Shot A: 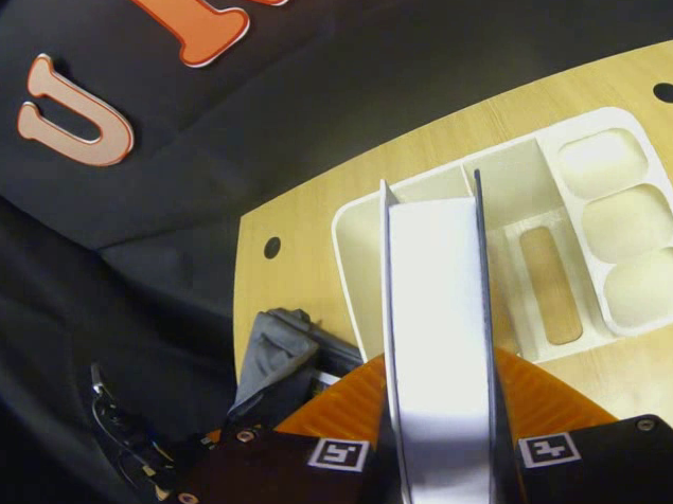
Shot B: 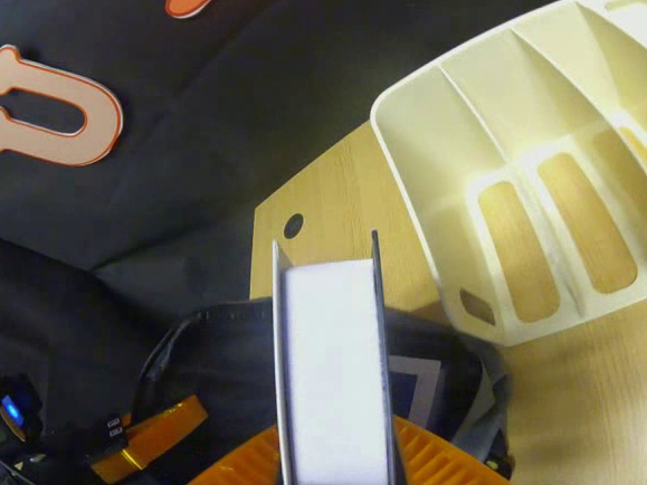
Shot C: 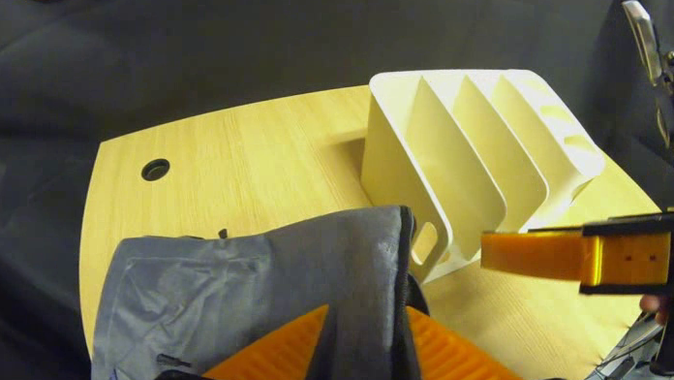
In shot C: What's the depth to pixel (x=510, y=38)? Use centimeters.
About 66.5 cm

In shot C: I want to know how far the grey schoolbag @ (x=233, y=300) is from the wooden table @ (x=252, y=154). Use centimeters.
About 30.7 cm

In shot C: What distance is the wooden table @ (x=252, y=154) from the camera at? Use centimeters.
About 53.3 cm

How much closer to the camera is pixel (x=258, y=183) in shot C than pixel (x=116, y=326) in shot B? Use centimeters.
36.7 cm

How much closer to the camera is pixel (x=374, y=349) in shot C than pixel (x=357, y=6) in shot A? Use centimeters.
21.6 cm

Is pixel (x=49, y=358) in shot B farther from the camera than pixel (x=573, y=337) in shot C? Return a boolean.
True

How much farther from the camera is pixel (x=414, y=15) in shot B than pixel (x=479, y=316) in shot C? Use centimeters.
8.5 cm

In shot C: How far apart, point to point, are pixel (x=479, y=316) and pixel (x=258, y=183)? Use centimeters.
About 39.8 cm

